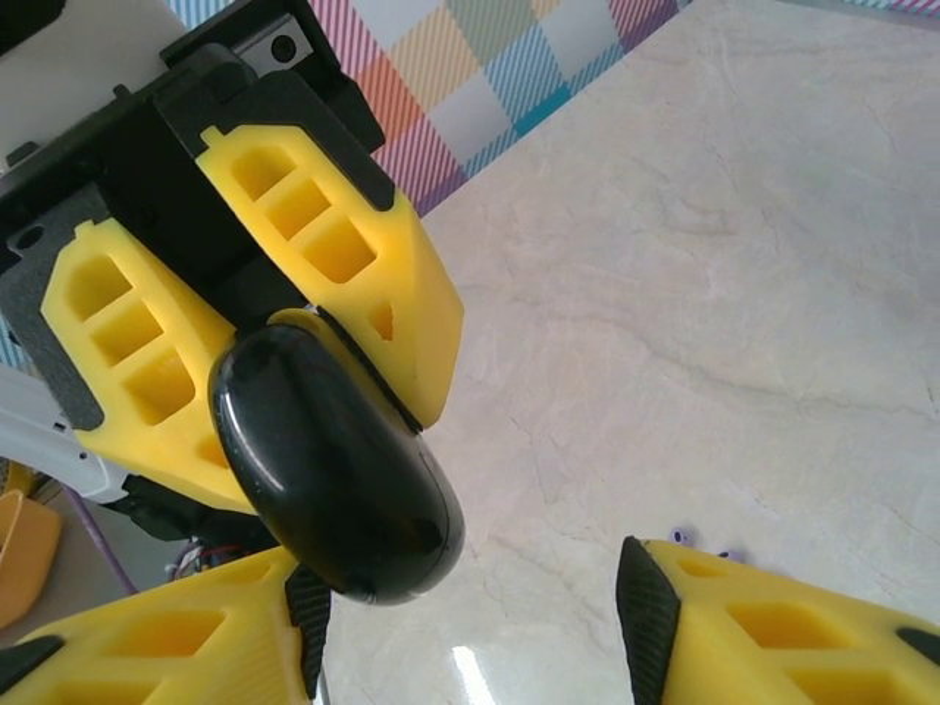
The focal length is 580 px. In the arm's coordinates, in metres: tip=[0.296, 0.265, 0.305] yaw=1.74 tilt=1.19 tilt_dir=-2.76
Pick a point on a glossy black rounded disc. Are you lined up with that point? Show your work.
Glossy black rounded disc: at (331, 469)
Spot straight below the gripper: (472, 572)
Offset right in the picture ≈ -0.002 m
Offset up in the picture ≈ 0.003 m
Picture right, in the arm's axes = (cos(yaw), sin(yaw)) = (cos(1.74), sin(1.74)) = (-0.168, 0.986)
Picture up, in the arm's axes = (-sin(yaw), cos(yaw)) = (-0.986, -0.168)
Move = offset right * picture right + offset up * picture up = -0.002 * (-0.168, 0.986) + 0.003 * (-0.986, -0.168) = (-0.003, -0.002) m
New position = tip + move = (0.296, 0.265) + (-0.003, -0.002) = (0.293, 0.263) m
Distance to move = sqrt((-0.003)^2 + (-0.002)^2) = 0.004 m
Lined up (within 0.02 m)? 0.004 < 0.02, so yes
